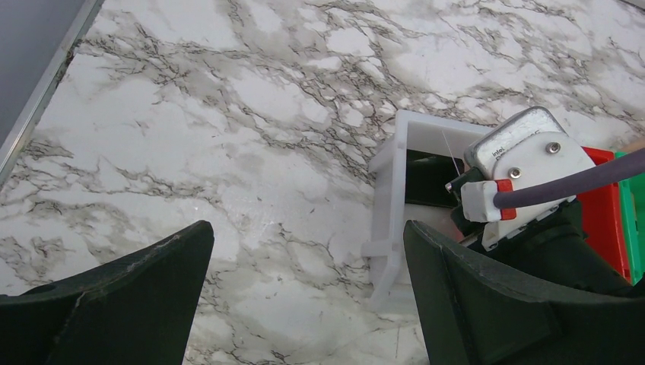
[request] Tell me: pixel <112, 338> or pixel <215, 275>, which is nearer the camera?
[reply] Pixel <112, 338>.
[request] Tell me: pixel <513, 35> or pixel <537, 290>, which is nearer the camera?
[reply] Pixel <537, 290>.
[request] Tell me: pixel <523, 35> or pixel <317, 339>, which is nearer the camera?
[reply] Pixel <317, 339>.
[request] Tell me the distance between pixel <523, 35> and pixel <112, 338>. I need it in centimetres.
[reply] 56.0 cm.
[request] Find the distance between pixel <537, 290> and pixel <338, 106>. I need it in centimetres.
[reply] 32.6 cm.
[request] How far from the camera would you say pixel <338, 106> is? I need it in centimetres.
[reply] 37.5 cm.
